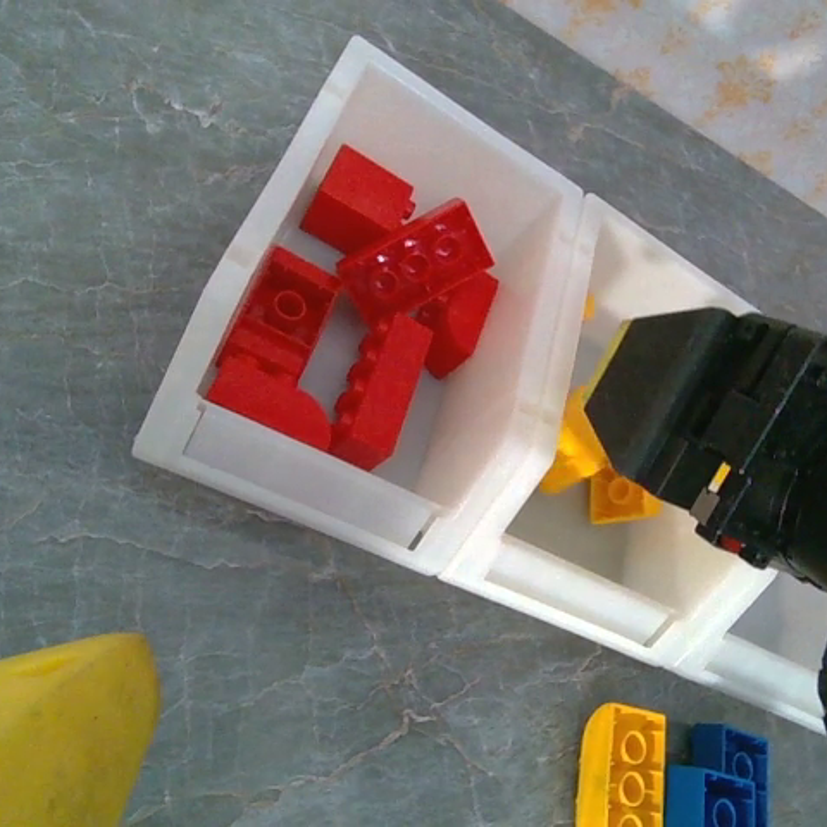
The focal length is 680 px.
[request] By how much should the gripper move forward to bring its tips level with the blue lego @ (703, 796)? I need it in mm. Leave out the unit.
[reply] 118
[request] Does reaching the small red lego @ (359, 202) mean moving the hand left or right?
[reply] left
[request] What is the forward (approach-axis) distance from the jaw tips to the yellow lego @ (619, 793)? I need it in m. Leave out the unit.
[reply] 0.117
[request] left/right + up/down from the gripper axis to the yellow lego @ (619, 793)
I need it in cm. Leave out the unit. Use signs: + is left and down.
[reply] -5.7, 19.4
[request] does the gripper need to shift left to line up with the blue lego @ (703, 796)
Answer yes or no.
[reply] No.
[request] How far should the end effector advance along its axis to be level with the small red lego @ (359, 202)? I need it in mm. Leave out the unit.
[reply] 243
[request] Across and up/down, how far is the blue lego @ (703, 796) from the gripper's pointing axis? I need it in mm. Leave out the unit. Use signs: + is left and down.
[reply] -94, 198
